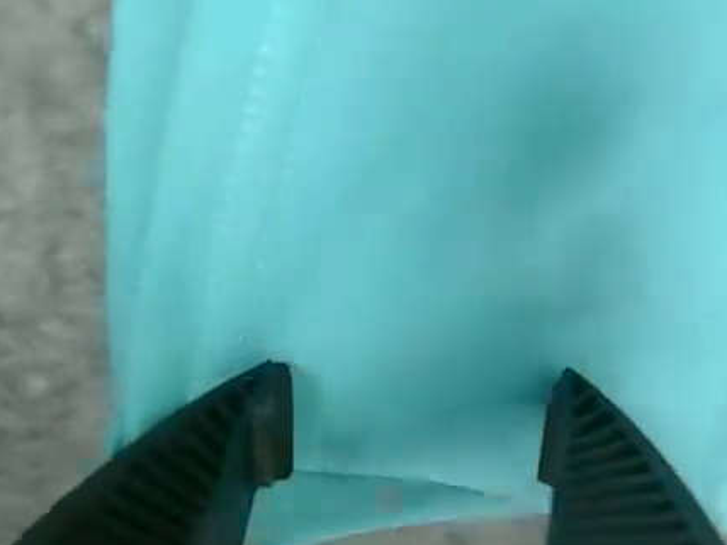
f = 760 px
From this vantage point, how far off is pixel <349, 272>? Answer: 117 millimeters
From this vantage point, how far off is pixel <447, 471>? Answer: 141 millimeters
From this vantage point, how far off is pixel <478, 394>? Answer: 134 millimeters
From this vantage point, how far off is pixel <417, 123>? Answer: 112 millimeters
From this vantage point, how far off is pixel <418, 455>? Answer: 137 millimeters
From this vantage point, how far off is pixel <131, 510>? Answer: 91 millimeters
